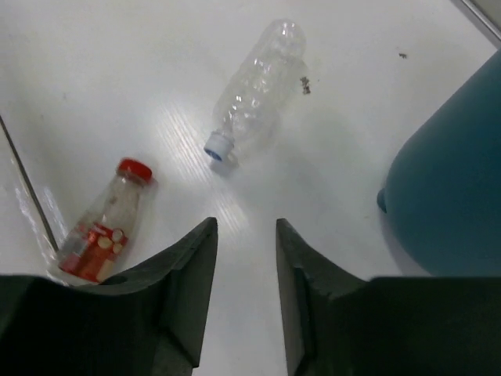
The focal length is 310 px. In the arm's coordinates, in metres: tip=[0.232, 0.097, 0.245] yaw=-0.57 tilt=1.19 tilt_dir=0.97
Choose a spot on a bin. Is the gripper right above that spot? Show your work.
Bin: pixel (458, 180)
Spot straight below the gripper: (240, 261)
Offset right in the picture ≈ 0.162 m
Offset up in the picture ≈ 0.048 m
Picture right, in the arm's axes = (cos(yaw), sin(yaw)) = (cos(-0.57), sin(-0.57)) = (0.842, -0.540)
Picture up, in the arm's axes = (-sin(yaw), cos(yaw)) = (0.540, 0.842)
Move = offset right · picture right + offset up · picture up = 0.162 · (0.842, -0.540) + 0.048 · (0.540, 0.842) = (0.162, -0.047) m
New position = tip + move = (0.232, 0.097) + (0.162, -0.047) = (0.394, 0.050) m
Distance to move = √(0.162² + (-0.047)²) = 0.169 m
Lined up (within 0.02 m)? 0.169 ≥ 0.02, so no
